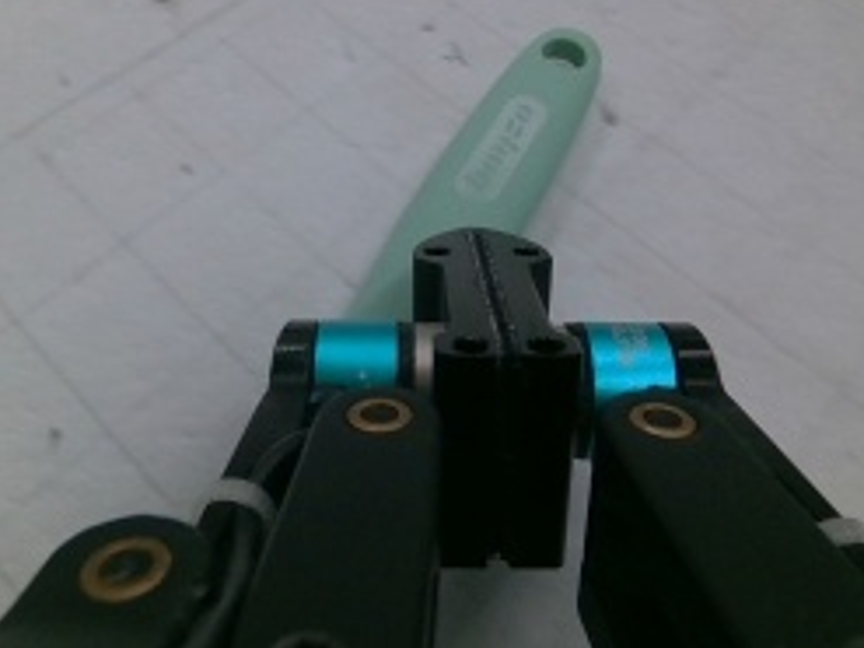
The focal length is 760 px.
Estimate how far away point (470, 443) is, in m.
0.072
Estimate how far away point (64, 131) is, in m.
0.131
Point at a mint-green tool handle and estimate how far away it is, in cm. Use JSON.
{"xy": [519, 145], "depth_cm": 12.8}
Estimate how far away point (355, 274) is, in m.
0.119
